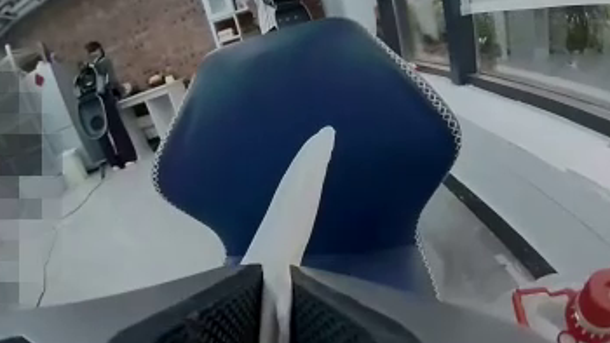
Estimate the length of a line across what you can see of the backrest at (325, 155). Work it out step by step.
True span ≈ 42.7 cm
Edge pixels: (190, 88), (424, 205)
Span in the image = √((424 - 190)² + (205 - 88)²) = 262 px
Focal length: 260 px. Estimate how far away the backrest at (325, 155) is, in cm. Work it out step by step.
Distance = focal length · true span / span in the image = 260 · 42.7 / 262 = 42.4 cm
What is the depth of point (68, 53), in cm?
318.4
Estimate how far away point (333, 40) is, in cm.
37.9
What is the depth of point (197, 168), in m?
0.43
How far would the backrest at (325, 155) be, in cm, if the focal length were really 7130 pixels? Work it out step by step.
Distance = focal length · true span / span in the image = 7130 · 42.7 / 262 = 1162.0 cm
